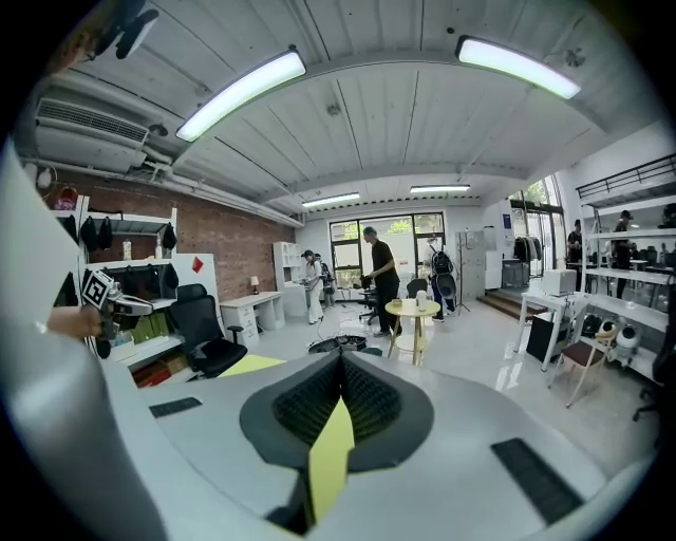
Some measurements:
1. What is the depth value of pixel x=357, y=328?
4.11 meters.
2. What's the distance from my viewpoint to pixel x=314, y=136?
2.34 meters.
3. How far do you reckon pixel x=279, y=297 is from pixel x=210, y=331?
2.57 meters.
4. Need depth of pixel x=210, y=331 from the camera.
1.97 meters.
